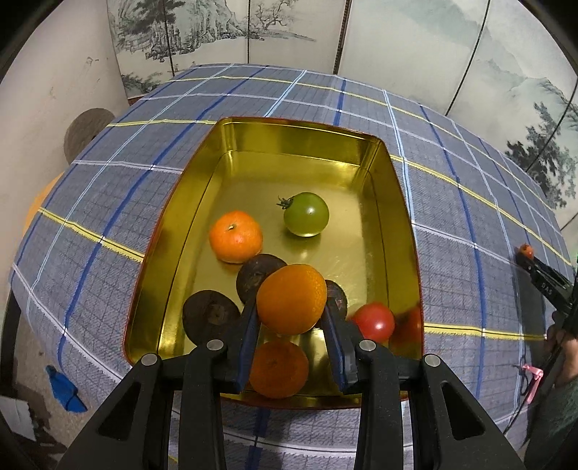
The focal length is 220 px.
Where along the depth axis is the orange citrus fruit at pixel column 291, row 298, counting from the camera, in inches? 3.9 inches, roughly.
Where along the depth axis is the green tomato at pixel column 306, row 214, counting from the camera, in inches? 6.6 inches, roughly.
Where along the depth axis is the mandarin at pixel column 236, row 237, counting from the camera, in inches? 6.0 inches, roughly.
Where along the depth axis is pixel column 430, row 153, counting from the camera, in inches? 11.5 inches, roughly.
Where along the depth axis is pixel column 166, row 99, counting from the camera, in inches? 13.0 inches, roughly.
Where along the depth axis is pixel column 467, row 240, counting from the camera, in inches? 8.3 inches, roughly.
